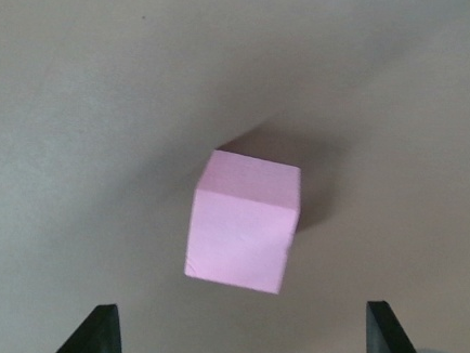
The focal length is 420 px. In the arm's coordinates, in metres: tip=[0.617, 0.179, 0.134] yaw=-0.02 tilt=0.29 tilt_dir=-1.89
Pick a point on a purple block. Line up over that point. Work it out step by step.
Purple block: pixel (246, 205)
Where the gripper would land: (262, 215)
Gap right in the image ≈ -0.008 m
Gap up in the image ≈ 0.007 m
Image right, in the arm's axes = (cos(yaw), sin(yaw)) = (cos(-0.02), sin(-0.02)) = (1.000, -0.020)
Image up, in the arm's axes = (-sin(yaw), cos(yaw)) = (0.020, 1.000)
Move = gap right × image right + gap up × image up = -0.008 × (1.000, -0.020) + 0.007 × (0.020, 1.000) = (-0.008, 0.007) m
Goal = tip + move = (0.617, 0.179) + (-0.008, 0.007) = (0.609, 0.186) m
Length of the move = √((-0.008)² + 0.007²) = 0.011 m
Lined up before the move (within 0.02 m)? 0.011 < 0.02, so yes
